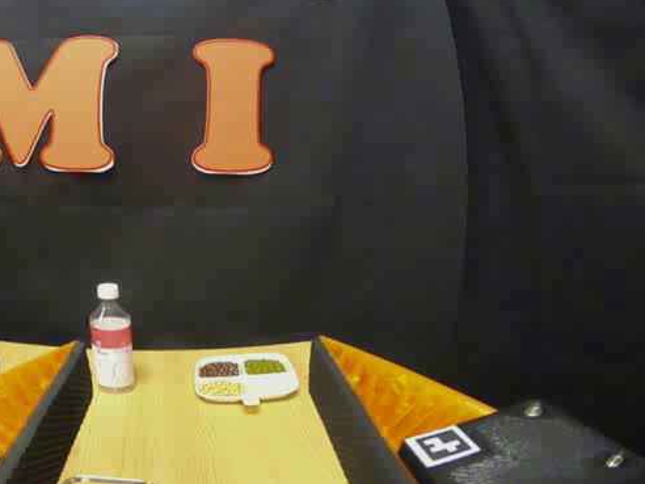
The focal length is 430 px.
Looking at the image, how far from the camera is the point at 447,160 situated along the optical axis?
932 millimetres

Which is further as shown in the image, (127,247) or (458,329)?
(458,329)

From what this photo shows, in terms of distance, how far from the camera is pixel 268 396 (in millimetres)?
557

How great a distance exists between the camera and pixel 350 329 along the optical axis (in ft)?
3.001

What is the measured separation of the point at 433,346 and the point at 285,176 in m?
0.581

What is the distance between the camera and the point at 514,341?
2.867 feet

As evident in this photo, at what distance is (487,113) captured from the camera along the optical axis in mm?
898

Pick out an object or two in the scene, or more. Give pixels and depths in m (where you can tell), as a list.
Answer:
- wooden bench (237, 480): 0.386 m
- small white divided tray (247, 377): 0.607 m
- clear bottle (112, 339)

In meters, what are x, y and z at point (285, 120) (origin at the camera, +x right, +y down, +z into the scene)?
(-0.067, -0.273, 0.813)

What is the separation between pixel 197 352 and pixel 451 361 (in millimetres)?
634

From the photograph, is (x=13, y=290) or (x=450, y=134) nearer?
(x=13, y=290)

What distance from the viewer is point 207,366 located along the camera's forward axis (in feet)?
2.081

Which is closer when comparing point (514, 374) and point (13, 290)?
point (13, 290)

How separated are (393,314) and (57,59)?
0.934 m

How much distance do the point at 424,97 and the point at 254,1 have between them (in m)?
0.440

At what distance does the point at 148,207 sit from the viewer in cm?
74.7

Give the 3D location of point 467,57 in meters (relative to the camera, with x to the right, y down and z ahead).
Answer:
(0.380, -0.474, 0.909)

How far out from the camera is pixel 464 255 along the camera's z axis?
98.6cm
